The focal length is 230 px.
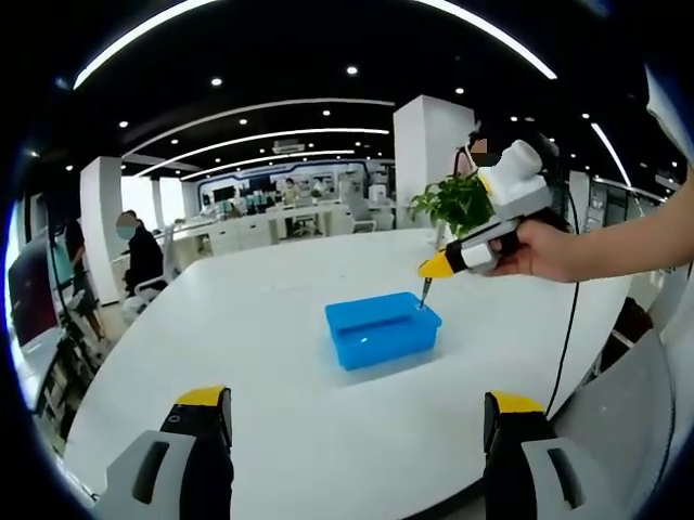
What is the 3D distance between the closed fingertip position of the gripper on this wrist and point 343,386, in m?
0.20

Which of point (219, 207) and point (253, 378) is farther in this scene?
point (219, 207)

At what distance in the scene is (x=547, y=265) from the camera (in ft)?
0.62

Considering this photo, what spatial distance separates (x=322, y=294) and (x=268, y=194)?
5200 mm

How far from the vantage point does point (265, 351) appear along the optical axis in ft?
1.20

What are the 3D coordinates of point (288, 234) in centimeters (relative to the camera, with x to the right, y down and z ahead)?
(-159.8, -107.3, 494.6)

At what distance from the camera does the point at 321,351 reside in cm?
36.9

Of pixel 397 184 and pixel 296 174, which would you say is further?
pixel 296 174

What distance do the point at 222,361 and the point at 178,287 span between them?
1.833ft

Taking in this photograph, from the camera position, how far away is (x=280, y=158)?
4722 millimetres

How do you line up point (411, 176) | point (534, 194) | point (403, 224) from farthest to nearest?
1. point (403, 224)
2. point (411, 176)
3. point (534, 194)

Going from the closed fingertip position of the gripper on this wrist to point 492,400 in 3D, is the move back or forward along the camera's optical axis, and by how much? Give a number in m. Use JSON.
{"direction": "back", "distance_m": 0.032}

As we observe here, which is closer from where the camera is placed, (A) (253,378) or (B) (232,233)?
(A) (253,378)

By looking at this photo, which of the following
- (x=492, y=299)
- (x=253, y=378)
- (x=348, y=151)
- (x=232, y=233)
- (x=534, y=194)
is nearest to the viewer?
(x=534, y=194)

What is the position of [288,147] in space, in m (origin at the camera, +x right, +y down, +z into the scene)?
(-1.691, -3.221, 4.627)

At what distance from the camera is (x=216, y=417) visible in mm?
65

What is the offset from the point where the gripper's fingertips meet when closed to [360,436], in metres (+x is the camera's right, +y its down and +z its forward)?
(-0.002, 0.119, 0.105)

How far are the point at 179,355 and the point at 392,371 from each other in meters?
0.41

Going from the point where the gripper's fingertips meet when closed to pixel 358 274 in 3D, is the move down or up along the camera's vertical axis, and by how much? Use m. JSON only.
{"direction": "up", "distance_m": 0.080}

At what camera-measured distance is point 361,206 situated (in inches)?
110.19

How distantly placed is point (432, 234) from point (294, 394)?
1079mm

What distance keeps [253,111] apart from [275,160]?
1964mm

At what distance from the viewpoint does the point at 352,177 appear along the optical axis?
5.15 m

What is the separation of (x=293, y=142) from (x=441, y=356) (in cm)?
574.2

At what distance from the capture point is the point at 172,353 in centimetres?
33.6

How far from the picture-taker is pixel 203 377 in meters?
0.29

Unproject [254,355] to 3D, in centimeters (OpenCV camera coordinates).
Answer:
(-18.4, 13.0, 35.5)
